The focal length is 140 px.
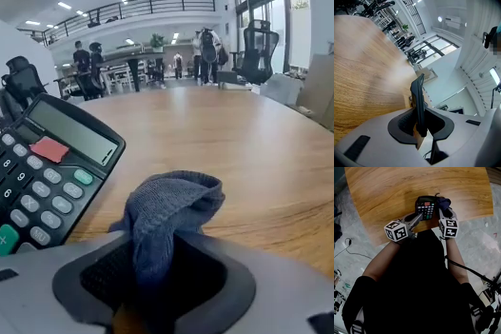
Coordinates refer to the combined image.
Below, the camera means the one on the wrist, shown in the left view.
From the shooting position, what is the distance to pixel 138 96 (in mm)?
677

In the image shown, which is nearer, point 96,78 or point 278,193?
point 278,193

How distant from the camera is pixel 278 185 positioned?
0.526ft

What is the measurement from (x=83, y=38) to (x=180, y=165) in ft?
22.284

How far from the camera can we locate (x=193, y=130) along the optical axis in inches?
11.63

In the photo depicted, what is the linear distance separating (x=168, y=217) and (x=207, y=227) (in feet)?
0.197

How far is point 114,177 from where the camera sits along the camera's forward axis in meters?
0.196

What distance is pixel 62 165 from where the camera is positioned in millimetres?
114

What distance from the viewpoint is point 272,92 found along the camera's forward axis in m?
2.056

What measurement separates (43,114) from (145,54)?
1366 millimetres

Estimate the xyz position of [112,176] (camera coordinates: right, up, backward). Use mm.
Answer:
(-78, -14, -198)

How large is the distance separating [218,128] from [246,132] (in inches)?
2.32

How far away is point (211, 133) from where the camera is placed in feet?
0.918

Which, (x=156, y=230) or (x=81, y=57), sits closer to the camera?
(x=156, y=230)

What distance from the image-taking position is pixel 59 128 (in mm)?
122

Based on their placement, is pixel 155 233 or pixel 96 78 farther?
pixel 96 78

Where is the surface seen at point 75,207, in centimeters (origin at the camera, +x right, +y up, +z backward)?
(-7.8, -3.5, -10.8)
